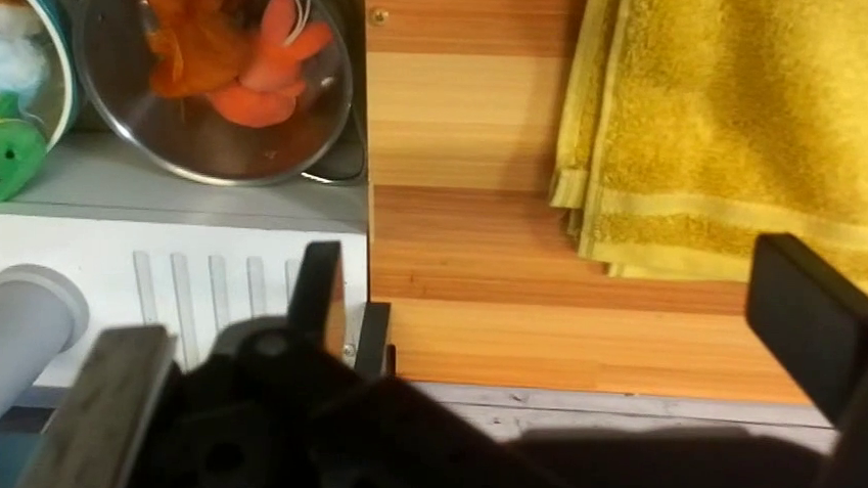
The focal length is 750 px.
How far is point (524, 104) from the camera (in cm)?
30.7
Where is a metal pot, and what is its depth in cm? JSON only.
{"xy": [216, 152], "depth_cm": 38.0}
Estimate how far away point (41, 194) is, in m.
0.37
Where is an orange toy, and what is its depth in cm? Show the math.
Position in the image: (197, 42)
Edges: (147, 37), (237, 25)
Size in the image = √((237 − 147)² + (37 − 25)²) = 91 px
Physical size ≈ 4.3 cm
Depth = focal length × physical size ÷ size in the image = 750 × 4.3 ÷ 91 = 35.4 cm
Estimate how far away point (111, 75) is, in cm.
36.6
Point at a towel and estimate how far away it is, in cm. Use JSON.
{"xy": [829, 40], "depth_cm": 26.8}
